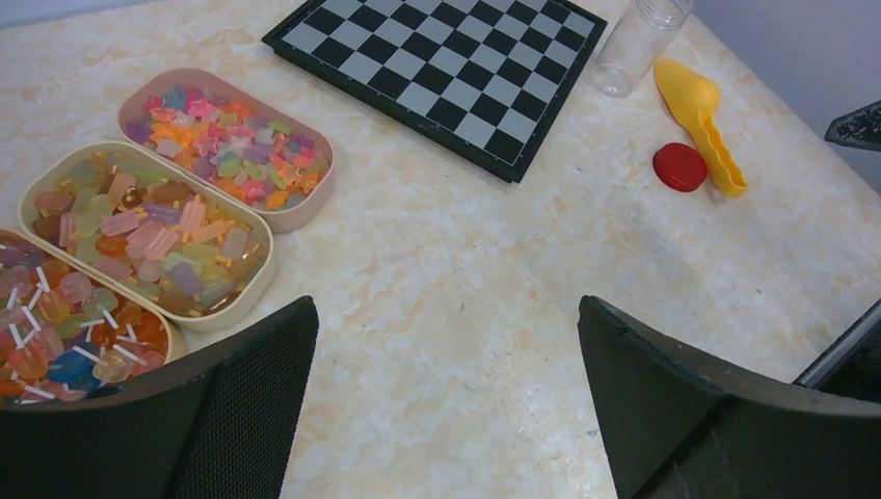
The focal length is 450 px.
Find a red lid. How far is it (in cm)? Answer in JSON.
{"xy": [681, 166], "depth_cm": 53.0}
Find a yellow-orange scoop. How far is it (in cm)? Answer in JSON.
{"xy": [689, 93], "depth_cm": 56.1}
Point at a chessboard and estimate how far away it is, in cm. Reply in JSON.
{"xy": [466, 67], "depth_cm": 52.0}
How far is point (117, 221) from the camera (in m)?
0.36
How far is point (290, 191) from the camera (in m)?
0.40
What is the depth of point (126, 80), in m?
0.45
